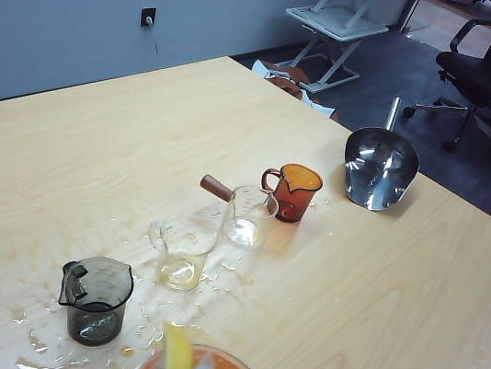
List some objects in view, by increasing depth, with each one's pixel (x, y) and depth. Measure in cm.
- gray glass measuring cup: [96, 291]; 40.5 cm
- clear glass pitcher: [185, 243]; 50.3 cm
- amber glass cup: [298, 183]; 54.8 cm
- metal scoop: [381, 165]; 70.9 cm

